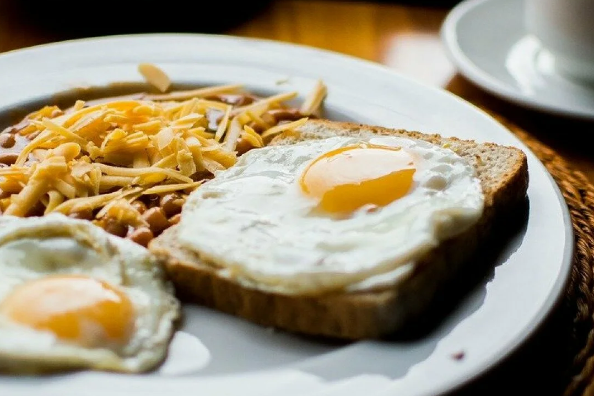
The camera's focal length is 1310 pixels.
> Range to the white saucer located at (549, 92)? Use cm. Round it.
about 56 centimetres
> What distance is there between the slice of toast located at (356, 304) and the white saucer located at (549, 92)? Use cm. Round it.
about 19 centimetres
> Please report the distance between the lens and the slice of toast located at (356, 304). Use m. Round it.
about 0.40 metres
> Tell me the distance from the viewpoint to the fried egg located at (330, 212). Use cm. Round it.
about 44 centimetres
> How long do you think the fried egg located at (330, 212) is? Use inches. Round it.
about 4 inches
